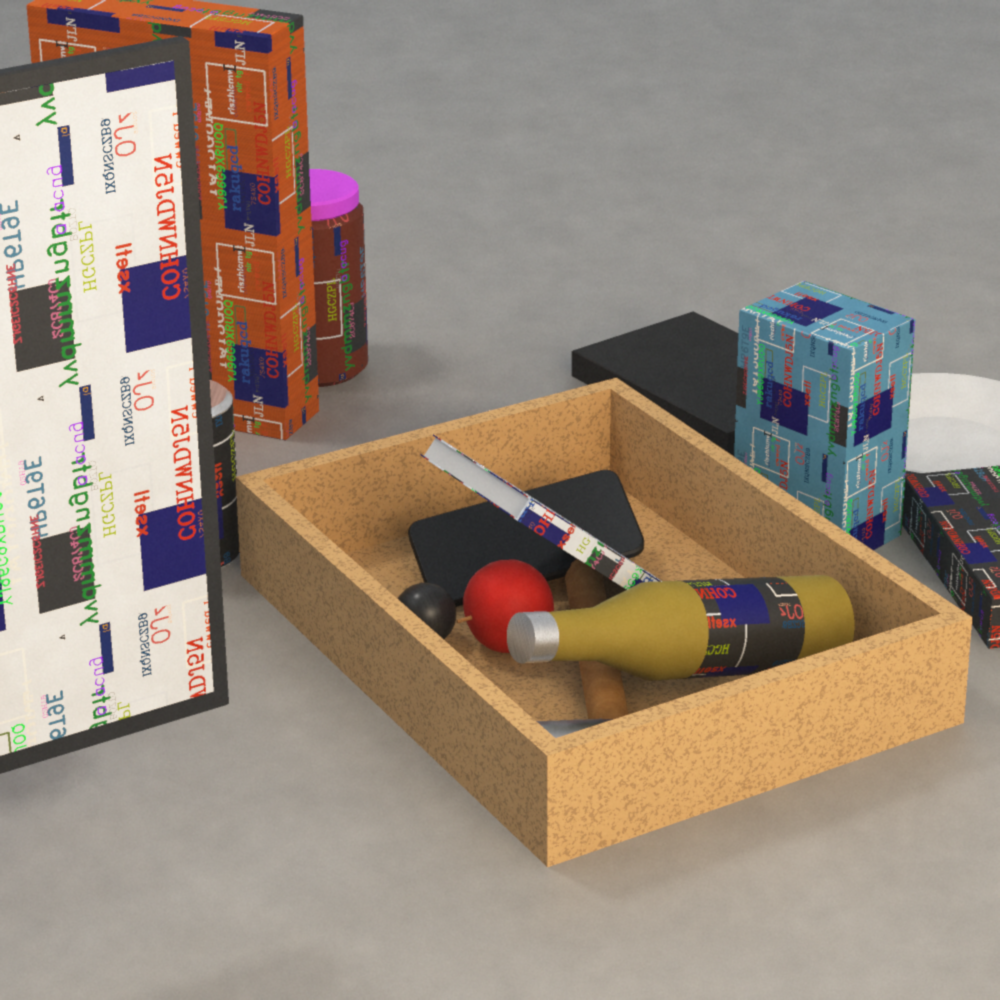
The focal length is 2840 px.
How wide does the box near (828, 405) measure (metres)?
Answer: About 0.12 m.
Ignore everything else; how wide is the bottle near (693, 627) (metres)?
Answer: About 0.06 m.
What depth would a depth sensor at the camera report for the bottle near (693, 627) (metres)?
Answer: About 1.70 m.
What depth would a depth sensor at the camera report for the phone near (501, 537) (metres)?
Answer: About 1.89 m.
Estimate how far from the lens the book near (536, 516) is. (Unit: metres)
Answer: About 1.71 m.
